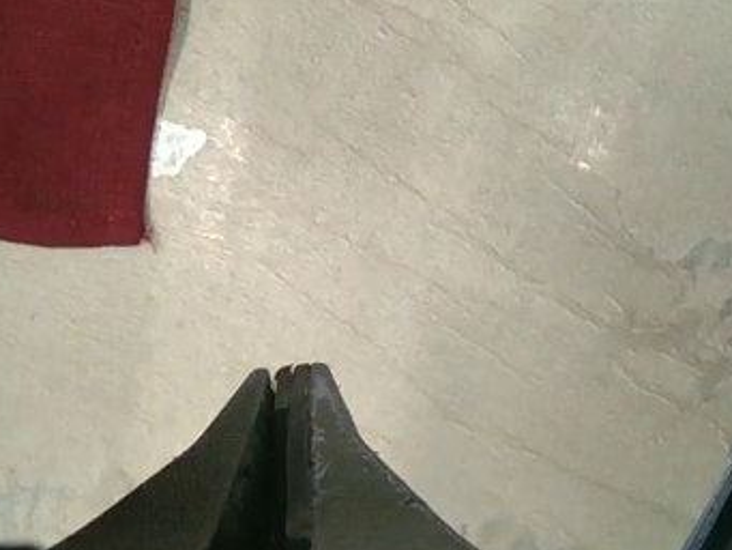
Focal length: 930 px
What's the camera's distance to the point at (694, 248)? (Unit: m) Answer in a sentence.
In this image, the depth of the point at (694, 248) is roughly 0.248 m.
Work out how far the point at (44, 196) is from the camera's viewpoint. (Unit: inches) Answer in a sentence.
The point at (44, 196) has a depth from the camera of 9.2 in.
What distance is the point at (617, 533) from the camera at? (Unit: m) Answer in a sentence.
Seen from the camera, the point at (617, 533) lies at a depth of 0.284 m.
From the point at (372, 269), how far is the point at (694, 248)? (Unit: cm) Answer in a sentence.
The point at (372, 269) and the point at (694, 248) are 8.6 cm apart.
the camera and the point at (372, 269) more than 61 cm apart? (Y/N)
N
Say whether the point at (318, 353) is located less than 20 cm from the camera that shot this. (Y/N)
N
